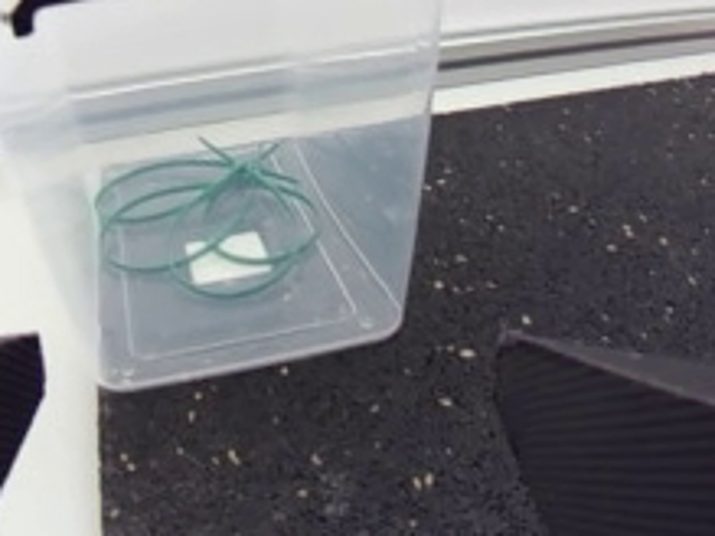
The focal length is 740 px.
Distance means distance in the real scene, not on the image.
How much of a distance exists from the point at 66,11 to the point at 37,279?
0.221 m

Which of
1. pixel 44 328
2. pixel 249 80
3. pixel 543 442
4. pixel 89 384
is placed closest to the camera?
pixel 543 442

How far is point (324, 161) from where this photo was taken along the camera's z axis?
0.261 m

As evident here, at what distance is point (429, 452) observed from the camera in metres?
0.270

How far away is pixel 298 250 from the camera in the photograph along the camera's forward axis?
11.07 inches

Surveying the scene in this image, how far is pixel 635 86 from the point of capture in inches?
22.61

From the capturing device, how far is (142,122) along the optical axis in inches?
9.00

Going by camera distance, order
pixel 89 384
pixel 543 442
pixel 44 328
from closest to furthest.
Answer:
pixel 543 442 → pixel 89 384 → pixel 44 328

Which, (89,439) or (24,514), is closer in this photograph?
(24,514)

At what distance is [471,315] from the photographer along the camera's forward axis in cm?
33.7

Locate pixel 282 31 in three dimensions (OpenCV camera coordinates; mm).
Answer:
(-23, -75, 224)

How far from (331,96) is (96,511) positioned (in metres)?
0.174

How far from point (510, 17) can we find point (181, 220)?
1.633ft

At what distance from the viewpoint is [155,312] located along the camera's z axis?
0.278 metres

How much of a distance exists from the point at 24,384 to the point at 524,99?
55.7 cm

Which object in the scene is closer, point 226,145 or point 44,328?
point 226,145

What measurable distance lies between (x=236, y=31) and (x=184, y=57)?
0.061 feet

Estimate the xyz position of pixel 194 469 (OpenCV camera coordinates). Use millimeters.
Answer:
(-58, 76, 263)

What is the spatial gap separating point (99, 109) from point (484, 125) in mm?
343

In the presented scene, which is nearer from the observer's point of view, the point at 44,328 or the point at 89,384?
the point at 89,384

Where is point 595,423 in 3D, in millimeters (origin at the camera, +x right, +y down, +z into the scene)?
(28, 19, 82)

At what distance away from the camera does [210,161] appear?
0.246m

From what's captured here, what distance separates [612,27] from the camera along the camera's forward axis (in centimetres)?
64.4
